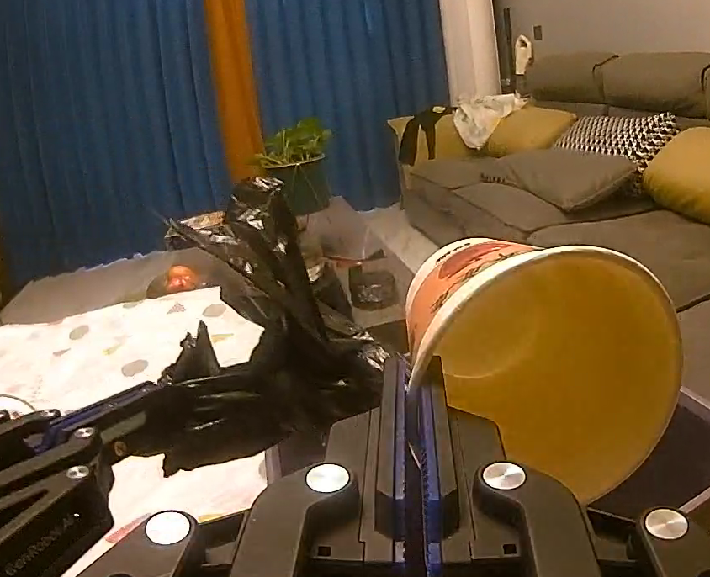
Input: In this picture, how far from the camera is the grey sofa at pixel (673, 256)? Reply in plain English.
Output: In camera coordinates, the grey sofa at pixel (673, 256) has a depth of 113.6 centimetres.
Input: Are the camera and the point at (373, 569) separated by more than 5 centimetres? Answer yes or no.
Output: Yes
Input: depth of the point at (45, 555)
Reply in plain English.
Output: The range from the camera to the point at (45, 555) is 8.7 centimetres.
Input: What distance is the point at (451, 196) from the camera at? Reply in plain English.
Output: The point at (451, 196) is at a depth of 209.4 centimetres.
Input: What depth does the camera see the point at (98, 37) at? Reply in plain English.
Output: Along the camera's viewing axis, the point at (98, 37) is 272.3 centimetres out.
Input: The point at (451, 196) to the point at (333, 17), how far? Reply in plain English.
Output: A string stretched from the point at (451, 196) to the point at (333, 17) would measure 169.6 centimetres.
